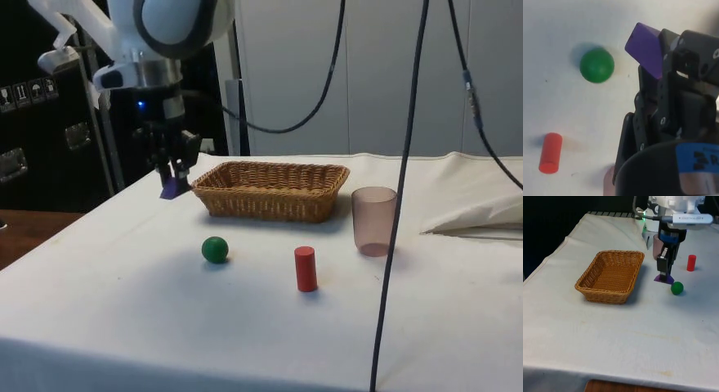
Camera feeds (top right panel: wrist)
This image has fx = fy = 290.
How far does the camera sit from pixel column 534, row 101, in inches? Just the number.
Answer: 16.9
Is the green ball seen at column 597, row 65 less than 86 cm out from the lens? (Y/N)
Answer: Y
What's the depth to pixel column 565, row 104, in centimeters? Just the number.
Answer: 43.6
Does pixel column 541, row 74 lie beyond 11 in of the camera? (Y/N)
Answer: Y
